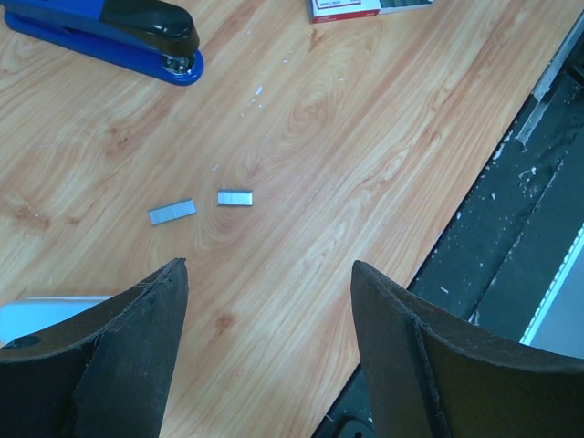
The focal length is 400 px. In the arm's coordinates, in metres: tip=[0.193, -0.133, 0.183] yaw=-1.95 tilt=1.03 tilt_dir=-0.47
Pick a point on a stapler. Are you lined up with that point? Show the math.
Stapler: at (137, 34)
Where the gripper would land if it went straight down: (234, 272)
Error right in the picture: about -0.077 m
Error up in the picture: about 0.165 m
Picture right, in the arm's axes = (cos(yaw), sin(yaw)) = (cos(-1.95), sin(-1.95)) = (-0.370, -0.929)
Picture up, in the arm's axes = (-sin(yaw), cos(yaw)) = (0.929, -0.370)
Move = error right * picture right + error up * picture up = -0.077 * (-0.370, -0.929) + 0.165 * (0.929, -0.370) = (0.182, 0.010) m
New position = tip + move = (0.193, -0.133) + (0.182, 0.010) = (0.375, -0.123) m
Distance to move = sqrt(0.182^2 + 0.010^2) = 0.182 m
Lined up (within 0.02 m)? 0.182 >= 0.02, so no
